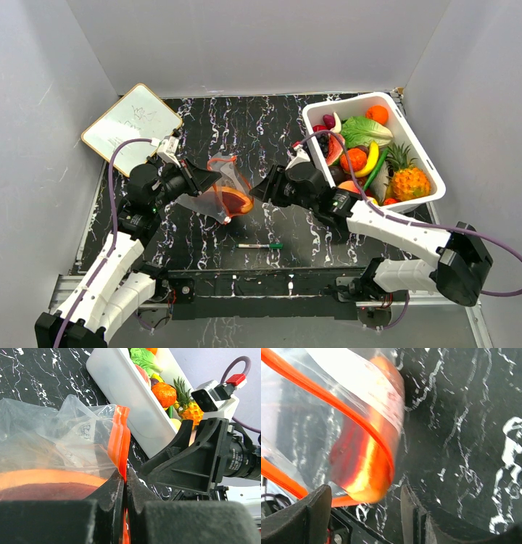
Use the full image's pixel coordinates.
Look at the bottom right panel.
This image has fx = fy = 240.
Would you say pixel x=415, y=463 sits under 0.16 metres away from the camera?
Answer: no
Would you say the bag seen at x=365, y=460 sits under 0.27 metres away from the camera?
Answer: yes
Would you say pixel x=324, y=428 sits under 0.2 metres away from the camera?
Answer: no
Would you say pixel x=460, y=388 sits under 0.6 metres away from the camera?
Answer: yes
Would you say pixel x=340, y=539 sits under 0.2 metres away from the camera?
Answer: no
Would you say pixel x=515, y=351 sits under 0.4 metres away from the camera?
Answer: yes
